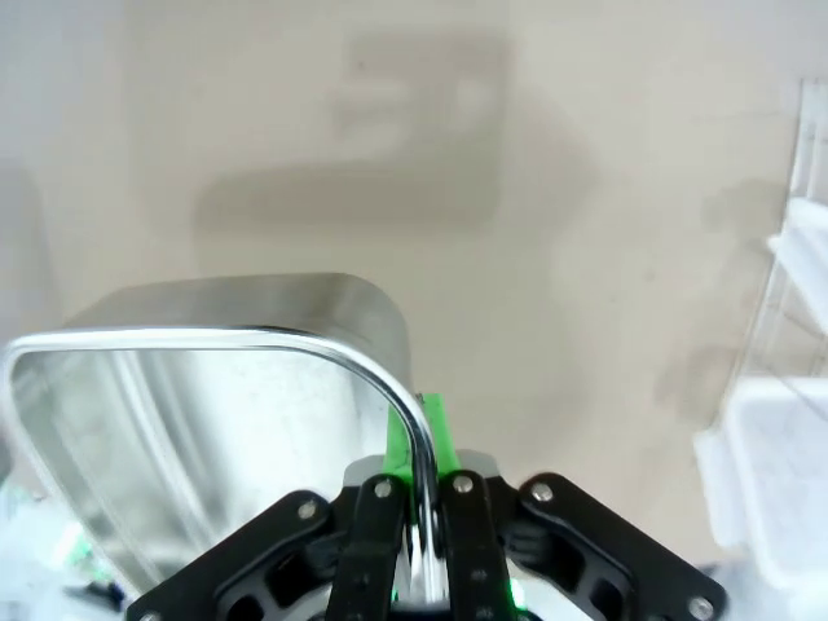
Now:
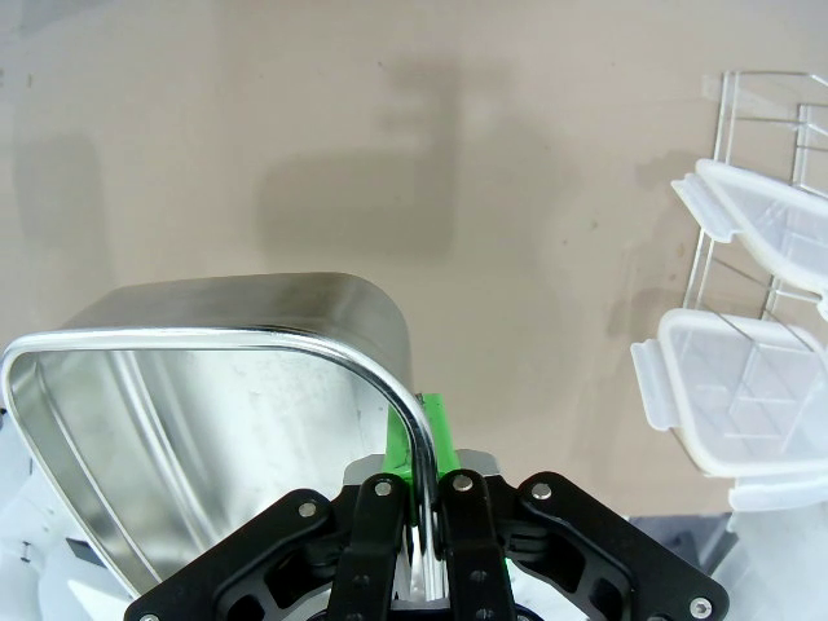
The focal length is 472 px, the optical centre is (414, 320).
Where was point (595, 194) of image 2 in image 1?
[653, 237]
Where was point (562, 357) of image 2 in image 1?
[600, 431]
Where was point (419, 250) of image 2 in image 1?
[426, 315]
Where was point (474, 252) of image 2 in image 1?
[497, 316]
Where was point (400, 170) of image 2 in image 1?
[397, 210]
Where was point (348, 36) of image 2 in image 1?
[319, 26]
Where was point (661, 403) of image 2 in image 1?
[732, 516]
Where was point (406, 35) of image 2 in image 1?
[401, 22]
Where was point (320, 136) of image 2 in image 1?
[286, 167]
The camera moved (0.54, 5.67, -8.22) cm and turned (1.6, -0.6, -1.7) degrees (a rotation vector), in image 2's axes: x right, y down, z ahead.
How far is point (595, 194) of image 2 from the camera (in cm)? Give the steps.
Same point in image 1: (653, 237)
Lens distortion: too large to triangulate
Depth by eye ≈ 32.2 cm
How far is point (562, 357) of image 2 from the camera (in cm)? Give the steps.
Same point in image 1: (600, 431)
Lens distortion: too large to triangulate
Depth by eye ≈ 37.6 cm
